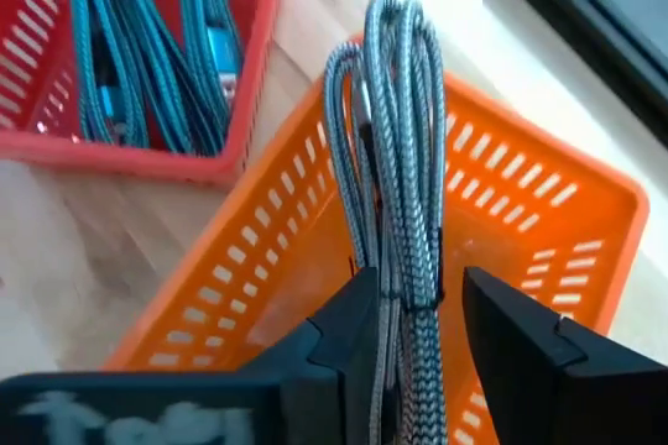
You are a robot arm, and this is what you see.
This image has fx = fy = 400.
**Question:** Which one is the hand closer to, the orange basket at pixel [546, 211] or the red basket at pixel [37, 74]? Use a full sentence.
**Answer:** Of the orange basket at pixel [546, 211] and the red basket at pixel [37, 74], the fingers are closer to the orange basket.

